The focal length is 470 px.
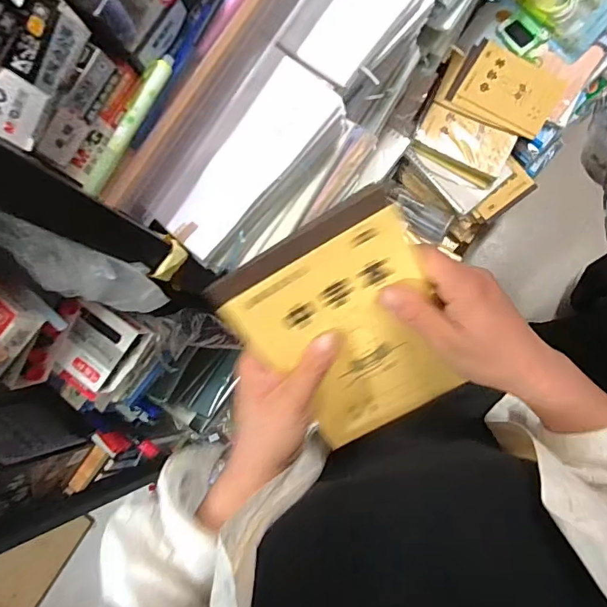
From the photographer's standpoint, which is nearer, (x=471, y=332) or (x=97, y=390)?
(x=471, y=332)

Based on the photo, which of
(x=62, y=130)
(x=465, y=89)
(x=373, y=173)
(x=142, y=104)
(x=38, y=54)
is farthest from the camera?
(x=465, y=89)

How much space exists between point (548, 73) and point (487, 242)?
21.07 inches

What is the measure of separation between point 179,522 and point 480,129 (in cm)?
82.4

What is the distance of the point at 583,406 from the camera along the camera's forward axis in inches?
11.86

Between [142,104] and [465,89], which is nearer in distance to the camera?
[142,104]

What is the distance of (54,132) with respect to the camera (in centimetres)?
32.0

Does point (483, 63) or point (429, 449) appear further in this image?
point (483, 63)

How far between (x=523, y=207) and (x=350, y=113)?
108.6cm

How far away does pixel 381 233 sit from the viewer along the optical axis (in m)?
0.308

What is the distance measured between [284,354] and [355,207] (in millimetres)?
117

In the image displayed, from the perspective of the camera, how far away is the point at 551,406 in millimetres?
303

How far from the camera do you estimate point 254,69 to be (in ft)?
1.363

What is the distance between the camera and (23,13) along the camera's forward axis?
0.260m

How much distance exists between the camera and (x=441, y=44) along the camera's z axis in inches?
24.54

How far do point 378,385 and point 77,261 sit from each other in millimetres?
234

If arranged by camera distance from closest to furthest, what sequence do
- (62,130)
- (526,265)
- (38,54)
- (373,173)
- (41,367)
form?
(38,54)
(62,130)
(41,367)
(373,173)
(526,265)

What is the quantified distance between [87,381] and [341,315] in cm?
25.5

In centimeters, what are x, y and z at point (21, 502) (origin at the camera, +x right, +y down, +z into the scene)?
(-33.4, 24.0, 58.2)

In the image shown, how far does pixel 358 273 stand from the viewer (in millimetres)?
319

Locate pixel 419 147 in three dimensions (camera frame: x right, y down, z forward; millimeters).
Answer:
(222, -293, 883)

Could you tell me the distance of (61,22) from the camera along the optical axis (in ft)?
0.917

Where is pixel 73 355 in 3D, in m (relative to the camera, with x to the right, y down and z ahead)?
(-0.207, 0.049, 0.445)
